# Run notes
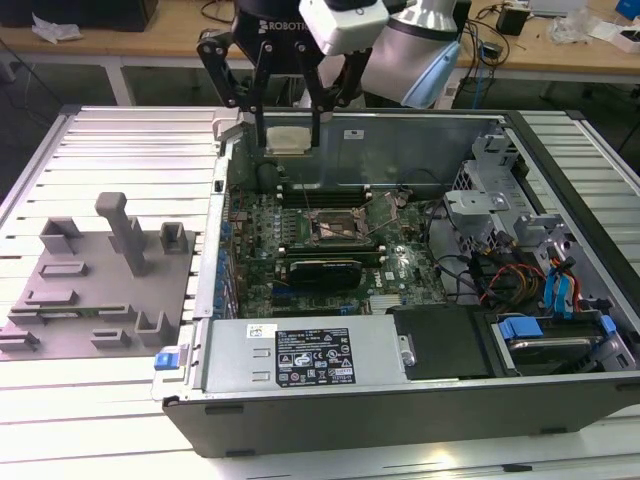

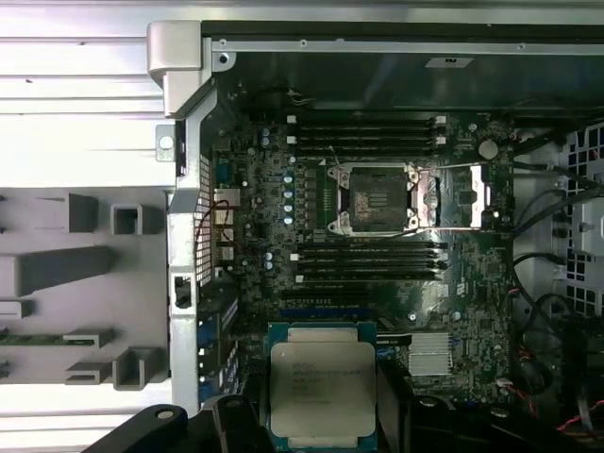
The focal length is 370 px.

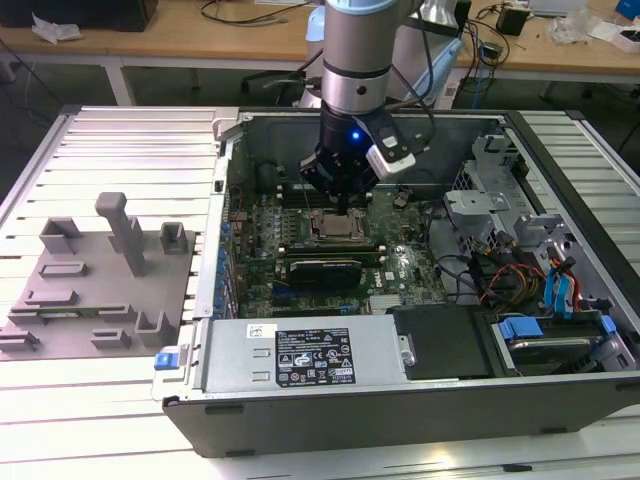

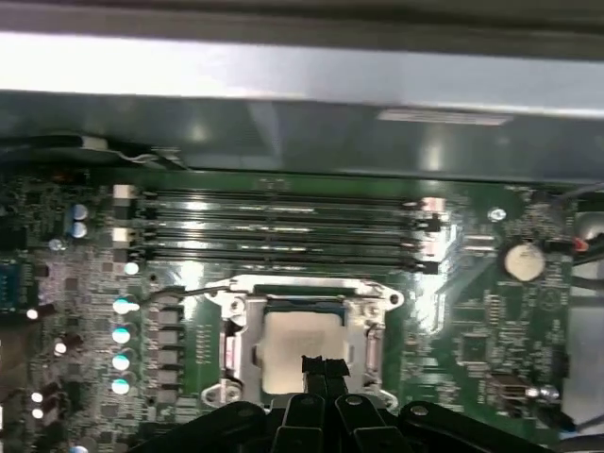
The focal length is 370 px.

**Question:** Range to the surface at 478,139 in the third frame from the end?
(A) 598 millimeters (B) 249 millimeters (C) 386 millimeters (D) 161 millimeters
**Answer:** (C)

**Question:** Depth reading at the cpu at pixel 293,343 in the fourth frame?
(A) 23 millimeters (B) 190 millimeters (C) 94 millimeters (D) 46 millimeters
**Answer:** (B)

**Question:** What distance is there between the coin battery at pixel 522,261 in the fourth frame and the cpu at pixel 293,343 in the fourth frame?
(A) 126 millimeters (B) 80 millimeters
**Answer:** (A)

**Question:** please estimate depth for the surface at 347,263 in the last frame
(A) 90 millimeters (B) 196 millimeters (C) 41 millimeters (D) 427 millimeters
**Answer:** (B)

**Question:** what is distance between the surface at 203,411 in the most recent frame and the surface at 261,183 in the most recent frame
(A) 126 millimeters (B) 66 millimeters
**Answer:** (A)

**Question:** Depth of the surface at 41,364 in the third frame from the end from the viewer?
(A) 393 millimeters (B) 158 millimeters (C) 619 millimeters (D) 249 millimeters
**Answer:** (A)

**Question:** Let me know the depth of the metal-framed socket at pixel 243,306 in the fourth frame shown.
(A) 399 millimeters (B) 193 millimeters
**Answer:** (B)

